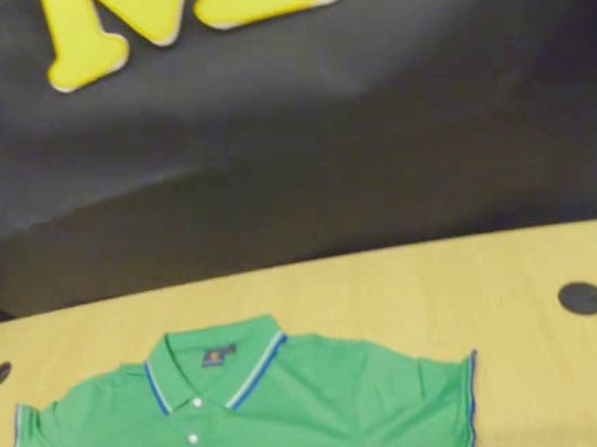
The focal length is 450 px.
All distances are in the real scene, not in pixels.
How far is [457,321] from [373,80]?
29.5 cm

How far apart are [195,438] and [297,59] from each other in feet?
1.42

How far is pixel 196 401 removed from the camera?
0.40 metres

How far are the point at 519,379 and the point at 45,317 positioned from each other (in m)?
0.73

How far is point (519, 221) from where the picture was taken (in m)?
0.51

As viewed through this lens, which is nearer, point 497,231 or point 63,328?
point 497,231

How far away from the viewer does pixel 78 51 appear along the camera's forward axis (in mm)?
428

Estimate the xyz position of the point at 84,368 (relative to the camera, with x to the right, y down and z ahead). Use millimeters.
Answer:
(-298, 201, 515)

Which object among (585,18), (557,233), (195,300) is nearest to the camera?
(585,18)

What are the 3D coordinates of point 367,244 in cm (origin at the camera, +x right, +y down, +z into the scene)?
(8.7, 3.0, 55.6)

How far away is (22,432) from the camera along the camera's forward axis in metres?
0.42

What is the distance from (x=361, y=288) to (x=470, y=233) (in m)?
0.17

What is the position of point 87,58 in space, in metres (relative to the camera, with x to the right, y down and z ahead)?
(-0.247, -0.231, 0.434)

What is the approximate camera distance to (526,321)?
383mm

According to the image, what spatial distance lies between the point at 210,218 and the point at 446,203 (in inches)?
11.39

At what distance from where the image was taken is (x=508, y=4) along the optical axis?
14.00 inches

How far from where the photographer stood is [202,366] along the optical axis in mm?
450

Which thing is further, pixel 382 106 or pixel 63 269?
pixel 63 269

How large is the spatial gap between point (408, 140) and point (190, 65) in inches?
9.95

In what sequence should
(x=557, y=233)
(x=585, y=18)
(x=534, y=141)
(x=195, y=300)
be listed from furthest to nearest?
(x=195, y=300)
(x=557, y=233)
(x=534, y=141)
(x=585, y=18)

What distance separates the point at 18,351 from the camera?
23.80 inches

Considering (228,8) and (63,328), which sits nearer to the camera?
(228,8)

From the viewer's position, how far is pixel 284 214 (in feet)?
1.76
